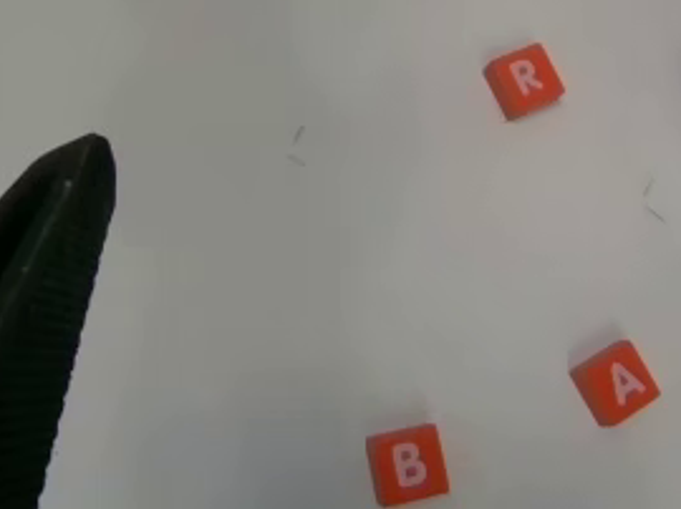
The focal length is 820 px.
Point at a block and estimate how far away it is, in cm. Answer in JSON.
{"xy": [614, 381], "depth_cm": 37.7}
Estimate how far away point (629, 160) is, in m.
0.42
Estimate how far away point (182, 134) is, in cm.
38.1
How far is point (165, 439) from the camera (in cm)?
34.4
